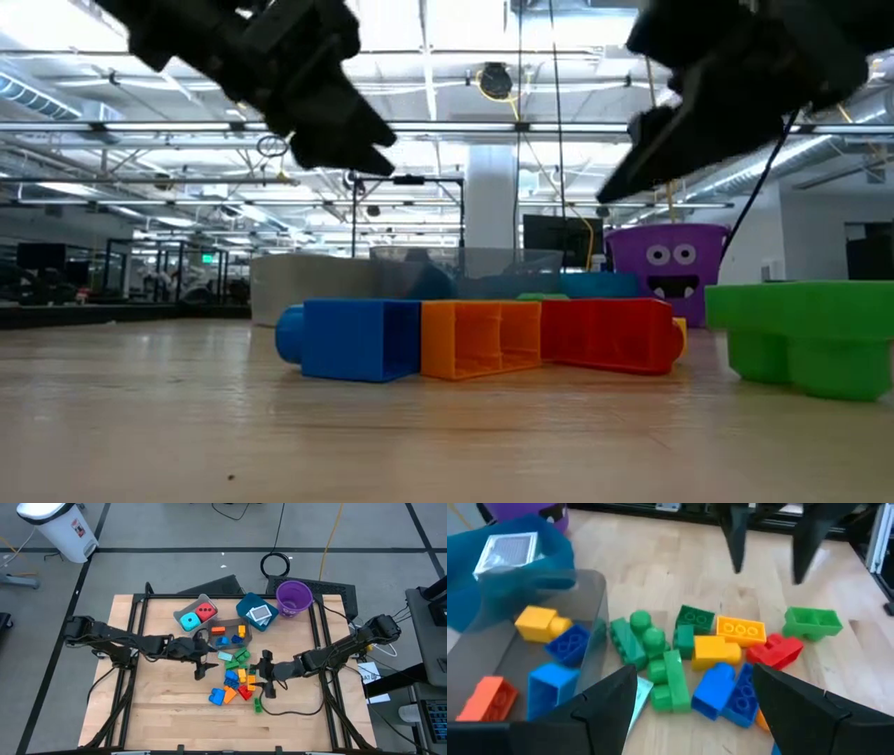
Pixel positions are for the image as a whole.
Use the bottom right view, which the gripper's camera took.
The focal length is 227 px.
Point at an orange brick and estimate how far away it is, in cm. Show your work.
Pixel: (489, 696)
Edges: (472, 694), (506, 716)
Size in pixels = √((506 − 472)² + (716 − 694)²) = 40 px
True size ≈ 3.8 cm
Depth = focal length × true size ÷ size in pixels = 227 × 3.8 ÷ 40 = 21.6 cm
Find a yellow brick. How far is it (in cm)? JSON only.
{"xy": [541, 622], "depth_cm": 27.1}
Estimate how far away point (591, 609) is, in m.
0.30
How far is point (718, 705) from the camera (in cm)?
22.4
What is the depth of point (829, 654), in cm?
30.9
